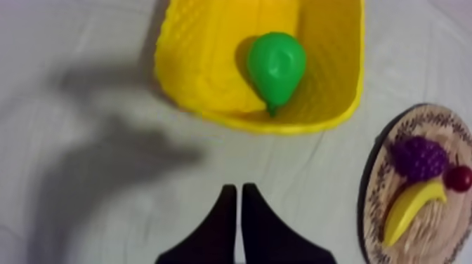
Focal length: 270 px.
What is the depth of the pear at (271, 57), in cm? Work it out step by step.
True size ≈ 7.8 cm
Endpoints: (258, 37), (293, 92)
Size in pixels = sqrt((293 - 258)^2 + (92 - 37)^2) = 65 px
Distance = focal length * true size / size in pixels = 270 * 7.8 / 65 = 32.4 cm
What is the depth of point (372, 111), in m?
0.366
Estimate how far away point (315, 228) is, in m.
0.341
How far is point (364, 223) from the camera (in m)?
0.338
